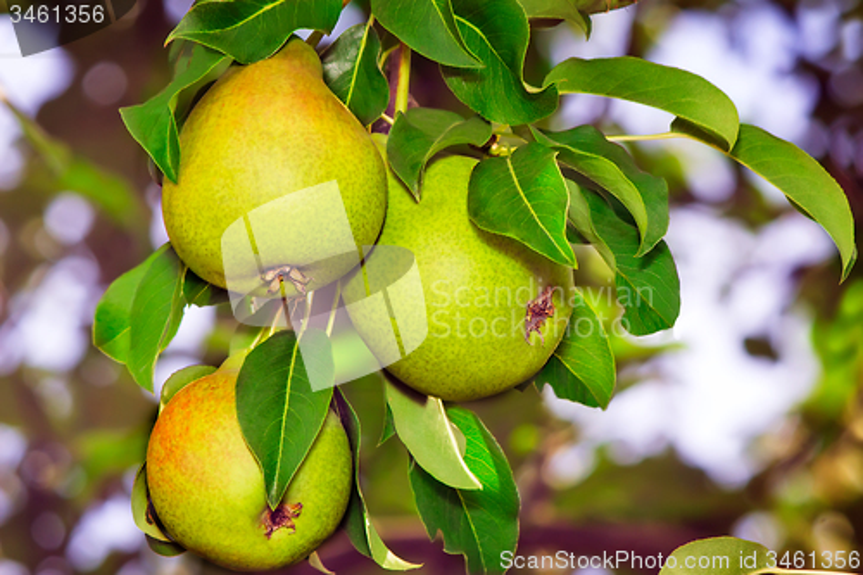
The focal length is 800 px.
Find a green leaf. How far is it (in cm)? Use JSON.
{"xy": [653, 90], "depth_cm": 25.0}
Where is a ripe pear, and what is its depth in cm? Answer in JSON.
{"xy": [273, 180], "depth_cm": 21.6}
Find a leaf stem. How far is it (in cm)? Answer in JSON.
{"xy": [646, 137], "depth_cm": 28.7}
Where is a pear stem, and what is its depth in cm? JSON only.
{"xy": [403, 80], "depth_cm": 27.6}
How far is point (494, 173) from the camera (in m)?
0.239
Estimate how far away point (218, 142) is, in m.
0.220
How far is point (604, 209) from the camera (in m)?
0.275
